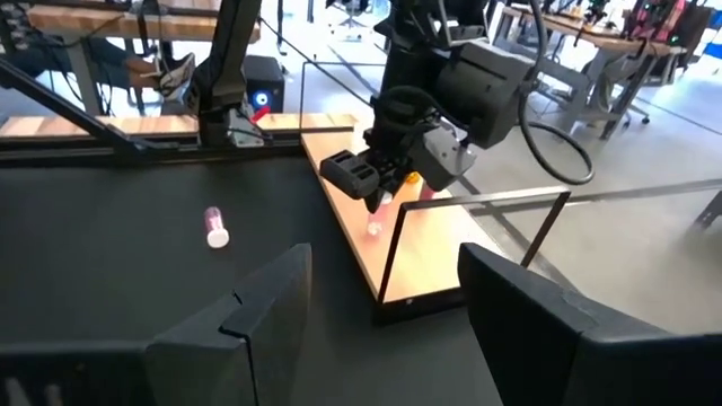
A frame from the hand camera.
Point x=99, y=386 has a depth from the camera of four centimetres.
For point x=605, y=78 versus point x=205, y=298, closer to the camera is point x=205, y=298.
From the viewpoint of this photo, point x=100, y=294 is forty-one centimetres away.
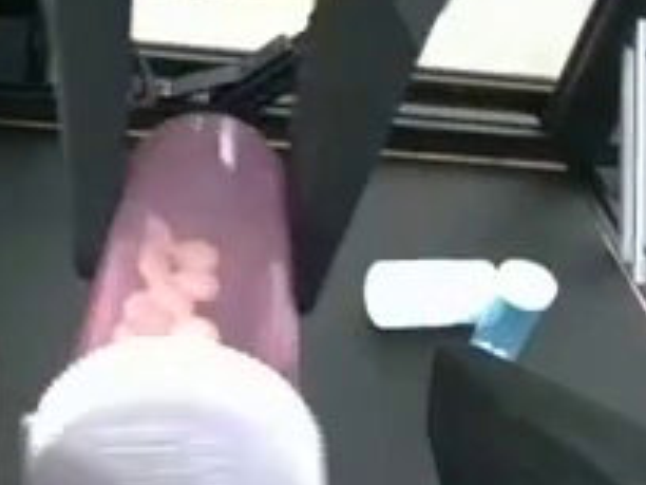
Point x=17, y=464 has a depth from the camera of forty-one centimetres.
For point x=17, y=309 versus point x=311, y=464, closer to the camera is point x=311, y=464.
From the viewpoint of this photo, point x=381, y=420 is forty-nine centimetres away.
